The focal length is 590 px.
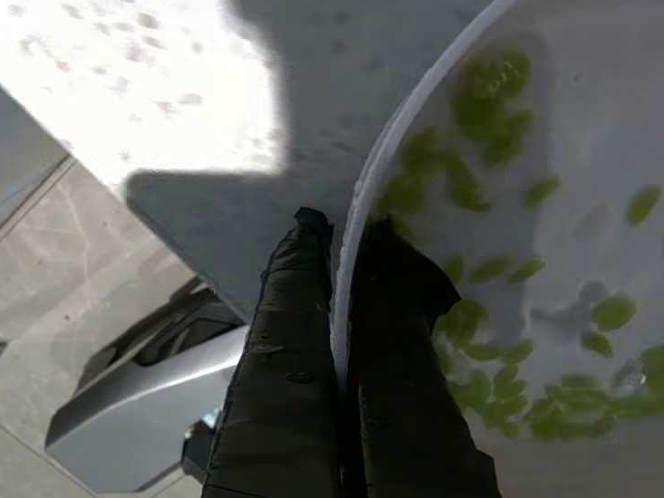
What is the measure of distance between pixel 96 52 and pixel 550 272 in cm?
12.0

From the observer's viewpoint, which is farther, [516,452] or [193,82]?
[516,452]

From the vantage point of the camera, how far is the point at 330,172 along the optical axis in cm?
13.7

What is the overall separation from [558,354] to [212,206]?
0.099 m

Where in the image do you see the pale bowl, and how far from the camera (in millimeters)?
(644, 478), 164 millimeters

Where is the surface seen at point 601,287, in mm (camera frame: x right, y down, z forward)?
(69, 10, 158)

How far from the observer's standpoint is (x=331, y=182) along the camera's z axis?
0.138 m

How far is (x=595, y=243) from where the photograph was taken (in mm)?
155

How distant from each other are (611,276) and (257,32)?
107mm

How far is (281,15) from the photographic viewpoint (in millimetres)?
120

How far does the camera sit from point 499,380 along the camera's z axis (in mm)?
159

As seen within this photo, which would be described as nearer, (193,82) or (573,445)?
(193,82)

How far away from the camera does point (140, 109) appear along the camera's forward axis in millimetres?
127

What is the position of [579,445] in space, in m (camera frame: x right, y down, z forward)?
(0.068, 0.054, 0.165)

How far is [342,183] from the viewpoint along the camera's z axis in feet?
0.455

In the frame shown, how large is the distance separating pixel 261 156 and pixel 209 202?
1.6 centimetres

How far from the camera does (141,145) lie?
130 mm
